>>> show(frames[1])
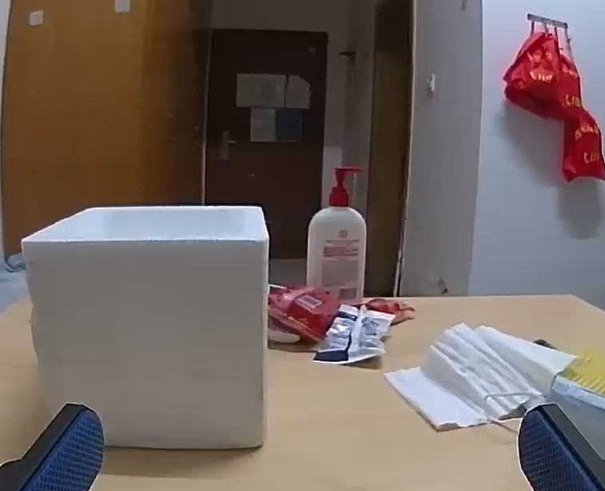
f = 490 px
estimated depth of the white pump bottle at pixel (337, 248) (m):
0.65
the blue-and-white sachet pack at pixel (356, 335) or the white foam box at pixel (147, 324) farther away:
blue-and-white sachet pack
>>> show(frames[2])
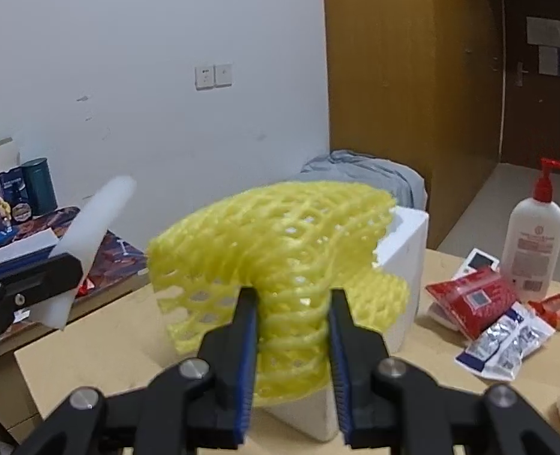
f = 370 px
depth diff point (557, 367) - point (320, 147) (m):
-1.60
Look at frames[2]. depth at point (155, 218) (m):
1.27
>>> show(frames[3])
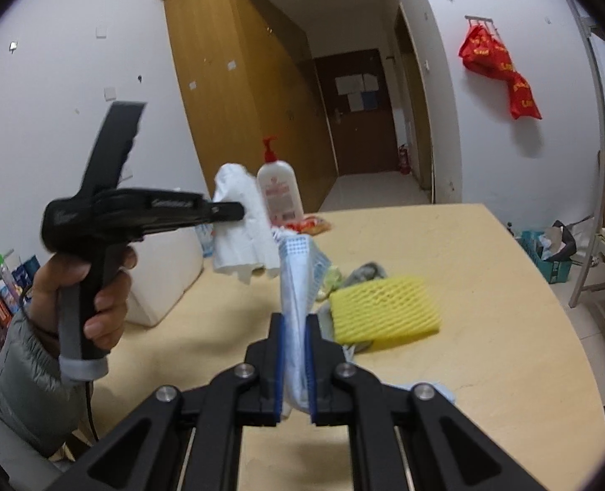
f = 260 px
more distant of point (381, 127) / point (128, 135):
point (381, 127)
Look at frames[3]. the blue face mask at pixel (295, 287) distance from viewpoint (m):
0.12
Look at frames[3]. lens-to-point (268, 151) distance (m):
0.50
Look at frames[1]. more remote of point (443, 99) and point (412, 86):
point (412, 86)
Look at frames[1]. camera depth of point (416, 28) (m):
2.41
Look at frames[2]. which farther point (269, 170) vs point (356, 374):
point (269, 170)
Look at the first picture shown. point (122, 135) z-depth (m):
1.72
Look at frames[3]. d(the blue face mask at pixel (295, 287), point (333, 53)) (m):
4.33
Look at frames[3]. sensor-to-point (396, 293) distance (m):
0.26
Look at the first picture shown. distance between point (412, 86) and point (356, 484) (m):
2.47
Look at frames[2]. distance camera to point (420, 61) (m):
1.46
